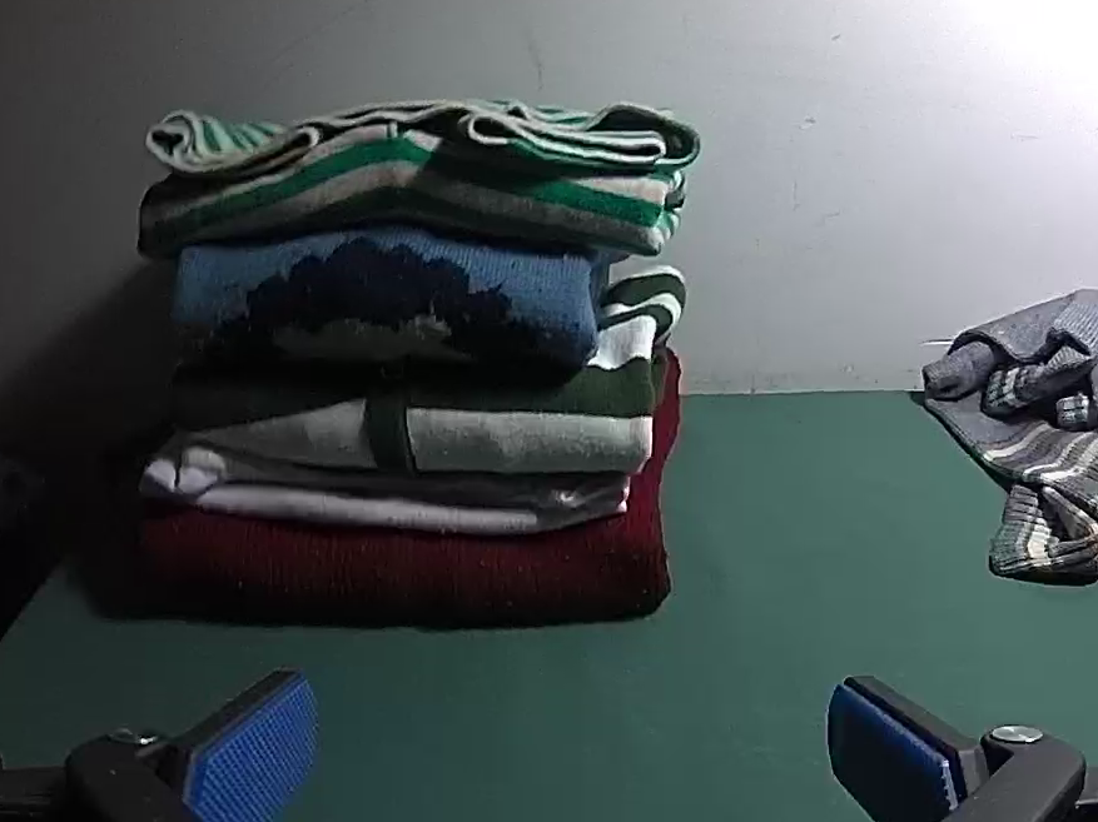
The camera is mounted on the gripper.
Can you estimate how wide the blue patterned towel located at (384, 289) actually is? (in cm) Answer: 5.8cm
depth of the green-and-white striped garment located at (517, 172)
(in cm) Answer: 37.5cm
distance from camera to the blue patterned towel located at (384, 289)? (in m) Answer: 0.379m
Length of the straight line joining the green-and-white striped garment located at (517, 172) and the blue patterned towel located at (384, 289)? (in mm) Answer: 73mm
